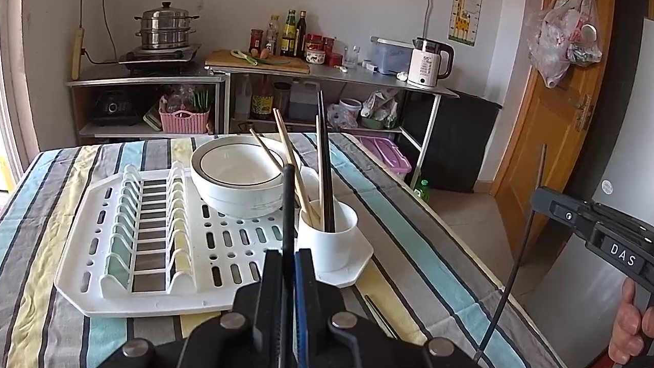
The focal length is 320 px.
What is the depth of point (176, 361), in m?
0.066
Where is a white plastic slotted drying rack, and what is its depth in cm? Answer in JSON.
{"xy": [144, 250], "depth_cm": 35.8}
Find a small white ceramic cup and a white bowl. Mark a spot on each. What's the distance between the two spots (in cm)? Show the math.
Small white ceramic cup: pixel (329, 248), depth ≈ 33.9 cm
White bowl: pixel (249, 193), depth ≈ 37.5 cm
Gap across the image ≈ 10.9 cm
Depth gap = 37.5 - 33.9 = 3.6 cm
Straight-line distance = √(gap across the image² + depth gap²) = √(10.9² + 3.6²) = 11.5 cm
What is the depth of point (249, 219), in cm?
43.8
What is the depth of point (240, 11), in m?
1.486
